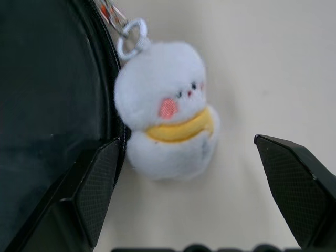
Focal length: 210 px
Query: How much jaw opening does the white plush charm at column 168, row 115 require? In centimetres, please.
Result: 3.9
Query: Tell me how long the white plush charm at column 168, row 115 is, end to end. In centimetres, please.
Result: 6.8
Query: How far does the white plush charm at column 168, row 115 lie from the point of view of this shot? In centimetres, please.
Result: 9.0
